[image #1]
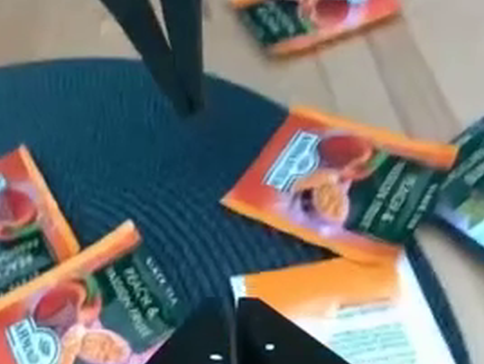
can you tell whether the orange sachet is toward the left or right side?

Right

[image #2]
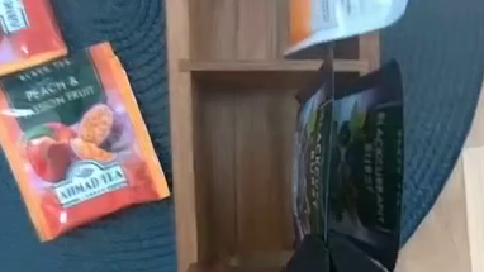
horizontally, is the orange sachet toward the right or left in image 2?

Left

